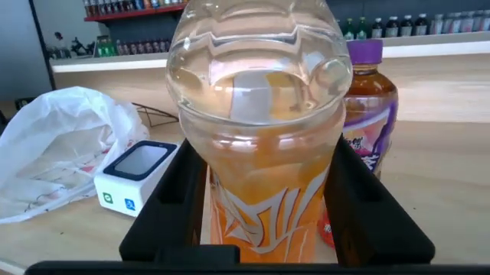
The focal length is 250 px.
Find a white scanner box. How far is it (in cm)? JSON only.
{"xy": [126, 182], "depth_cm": 35.5}
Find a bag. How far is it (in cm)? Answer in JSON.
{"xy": [73, 129], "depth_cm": 62.5}
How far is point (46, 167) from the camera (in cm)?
54.0
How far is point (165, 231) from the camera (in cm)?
7.2
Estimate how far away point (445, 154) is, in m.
0.43
